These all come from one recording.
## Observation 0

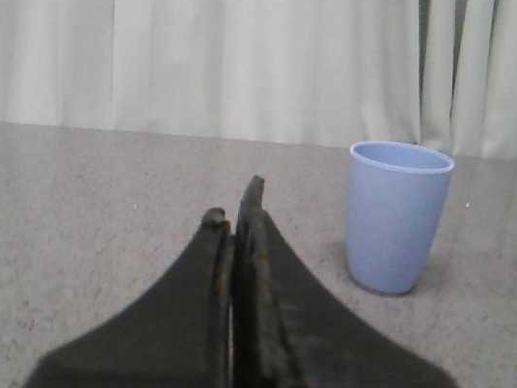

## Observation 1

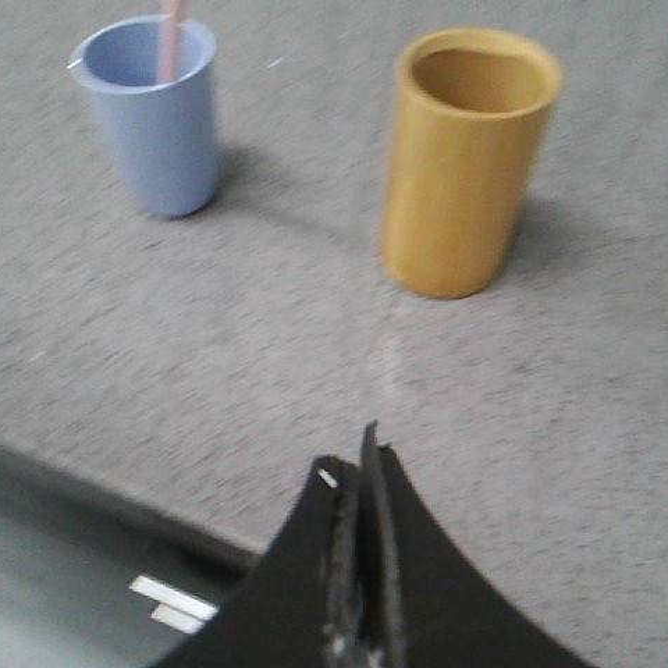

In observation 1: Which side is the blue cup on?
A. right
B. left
B

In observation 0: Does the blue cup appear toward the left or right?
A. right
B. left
A

